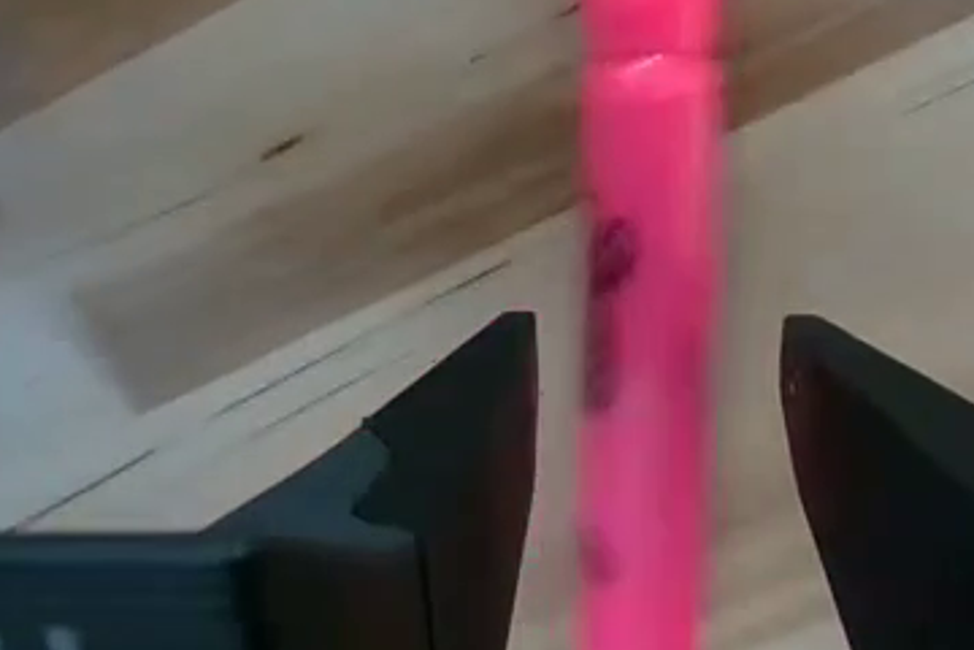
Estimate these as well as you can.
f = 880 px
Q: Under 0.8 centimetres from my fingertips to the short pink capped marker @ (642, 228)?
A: No
